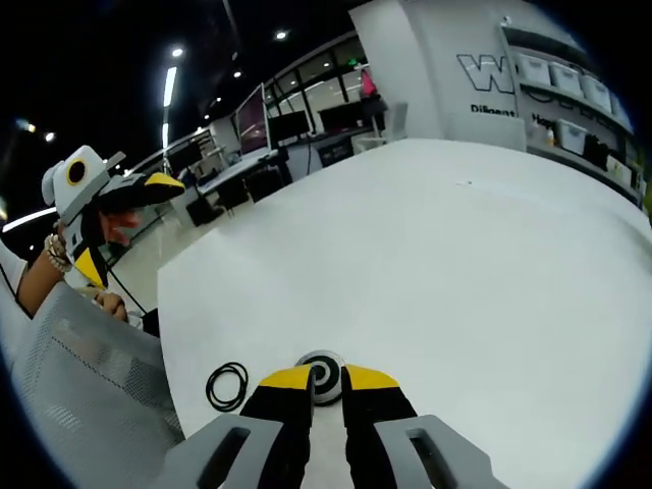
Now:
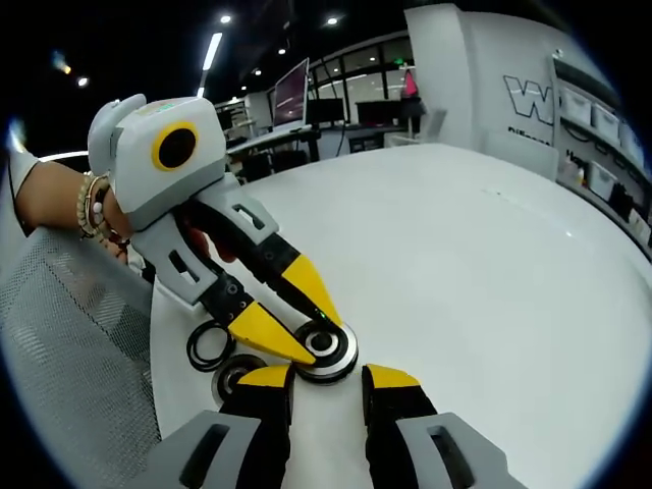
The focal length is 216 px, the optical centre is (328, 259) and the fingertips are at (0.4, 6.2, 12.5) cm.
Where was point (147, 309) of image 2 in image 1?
[156, 359]
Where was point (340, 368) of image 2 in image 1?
[333, 395]
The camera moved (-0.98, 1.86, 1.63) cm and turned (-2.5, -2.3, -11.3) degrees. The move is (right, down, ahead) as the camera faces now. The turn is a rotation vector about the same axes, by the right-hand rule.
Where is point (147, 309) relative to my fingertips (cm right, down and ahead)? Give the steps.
Same point in image 1: (156, 359)
Lens distortion: too large to triangulate
Depth by eye ≈ 20.0 cm
Right of the camera ≈ -23.5 cm
Down from the camera ≈ 6.4 cm
From the fingertips = (right, down, depth) - fingertips = (-23.5, 6.4, 20.0) - (0.4, 6.2, 12.5) = (-23.9, 0.2, 7.5) cm
Between the fingers? no
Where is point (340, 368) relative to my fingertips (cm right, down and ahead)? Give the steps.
Same point in image 1: (333, 395)
Lens distortion: too large to triangulate
Depth by eye ≈ 10.9 cm
Right of the camera ≈ 0.6 cm
Down from the camera ≈ 6.1 cm
From the fingertips = (right, down, depth) - fingertips = (0.6, 6.1, 10.9) - (0.4, 6.2, 12.5) = (0.2, -0.1, -1.6) cm
Between the fingers? yes
